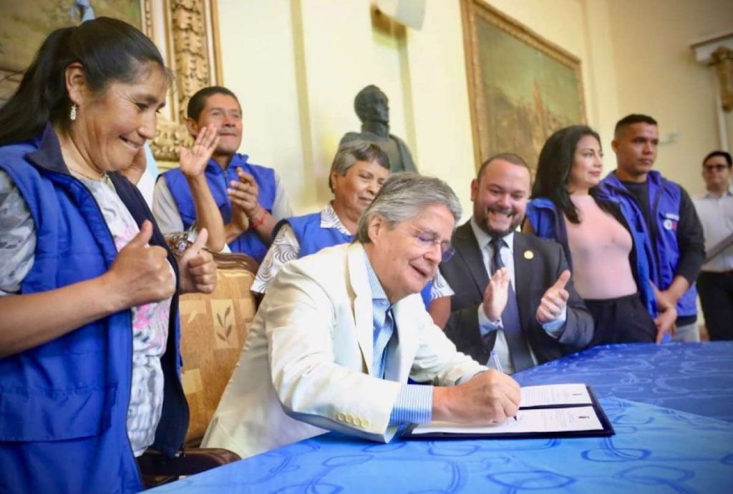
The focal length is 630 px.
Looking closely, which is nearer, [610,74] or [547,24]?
[547,24]

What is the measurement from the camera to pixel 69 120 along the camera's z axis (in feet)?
4.64

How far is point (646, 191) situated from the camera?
3.84 m

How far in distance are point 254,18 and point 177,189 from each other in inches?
70.2

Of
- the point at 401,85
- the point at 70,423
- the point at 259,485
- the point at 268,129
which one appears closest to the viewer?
the point at 259,485

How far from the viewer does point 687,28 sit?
8.88 metres

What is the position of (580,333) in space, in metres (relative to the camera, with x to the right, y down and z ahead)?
(0.85, 0.34, 2.51)

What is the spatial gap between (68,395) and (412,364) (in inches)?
39.4

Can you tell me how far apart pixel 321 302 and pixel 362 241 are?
0.35 meters

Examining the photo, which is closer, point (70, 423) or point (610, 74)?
point (70, 423)

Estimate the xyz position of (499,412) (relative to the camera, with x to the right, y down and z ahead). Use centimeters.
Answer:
(27, 33, 128)

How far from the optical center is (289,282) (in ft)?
5.22

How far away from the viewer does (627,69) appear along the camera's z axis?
9.55 m

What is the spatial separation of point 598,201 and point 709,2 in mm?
7199

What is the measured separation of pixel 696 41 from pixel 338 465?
938 cm

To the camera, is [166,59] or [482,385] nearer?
[482,385]

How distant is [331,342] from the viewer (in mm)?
1476

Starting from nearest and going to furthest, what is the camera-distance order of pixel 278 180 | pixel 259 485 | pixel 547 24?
pixel 259 485 → pixel 278 180 → pixel 547 24

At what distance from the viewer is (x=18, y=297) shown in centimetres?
119

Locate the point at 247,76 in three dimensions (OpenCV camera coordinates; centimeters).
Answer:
(-76, -108, 403)

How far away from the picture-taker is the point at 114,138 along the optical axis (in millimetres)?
1428

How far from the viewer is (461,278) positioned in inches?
106

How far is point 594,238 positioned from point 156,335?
2.25m
